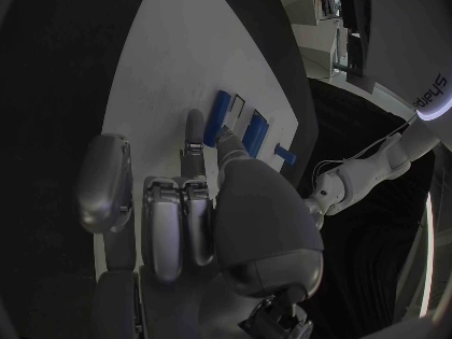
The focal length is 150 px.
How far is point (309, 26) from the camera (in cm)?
98.9
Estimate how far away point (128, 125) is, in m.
0.105
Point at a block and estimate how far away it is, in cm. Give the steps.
Position in the image: (256, 131)
Edge pixels: (246, 130), (264, 138)
Size in the image = √((264 − 246)² + (138 − 130)²) = 20 px
Actual size ≈ 2.5 cm
Depth = focal length × actual size ÷ size in the image = 150 × 2.5 ÷ 20 = 18.8 cm
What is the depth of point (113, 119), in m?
0.095
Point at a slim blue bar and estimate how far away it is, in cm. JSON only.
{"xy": [220, 116], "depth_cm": 14.5}
